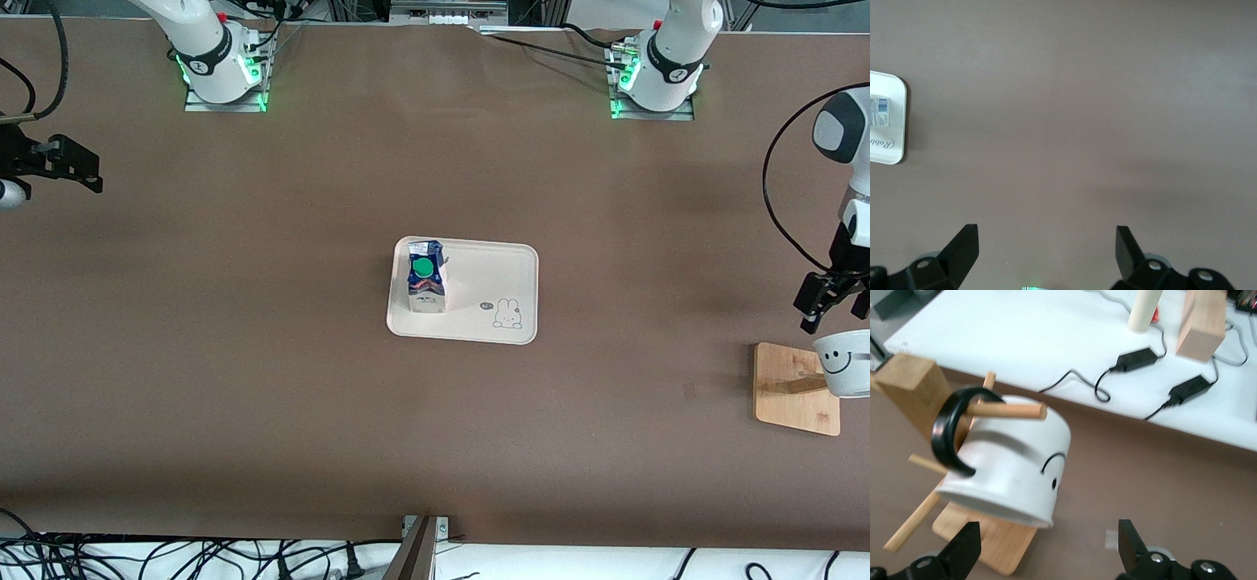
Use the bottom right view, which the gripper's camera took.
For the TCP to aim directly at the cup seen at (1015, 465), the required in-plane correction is 2.3 centimetres to the left and 4.4 centimetres up.
